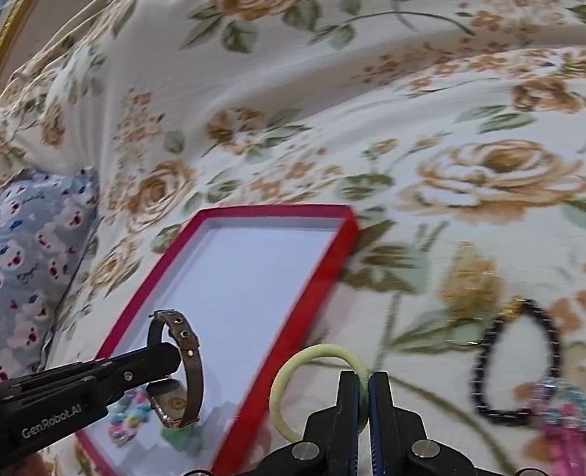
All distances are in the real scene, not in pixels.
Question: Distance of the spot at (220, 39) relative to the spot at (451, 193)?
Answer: 43.8 cm.

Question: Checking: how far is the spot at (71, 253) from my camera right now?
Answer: 67.3 cm.

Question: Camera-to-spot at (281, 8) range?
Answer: 44.5 cm.

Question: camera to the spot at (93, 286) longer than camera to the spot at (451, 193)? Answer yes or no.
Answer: Yes.

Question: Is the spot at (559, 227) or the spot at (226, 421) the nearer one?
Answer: The spot at (559, 227).

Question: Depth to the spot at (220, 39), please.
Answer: 48.6 cm.

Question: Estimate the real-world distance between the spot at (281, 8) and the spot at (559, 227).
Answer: 47.2 cm.

